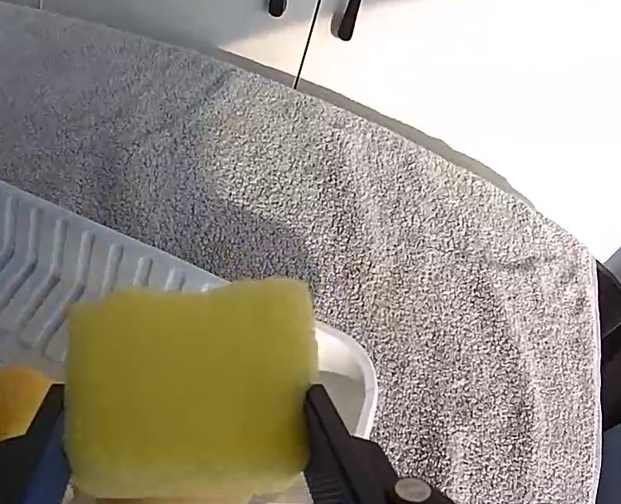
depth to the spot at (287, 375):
118 mm
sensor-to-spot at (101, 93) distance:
299 mm
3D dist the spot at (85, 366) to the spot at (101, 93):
252 mm
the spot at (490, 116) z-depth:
411 mm
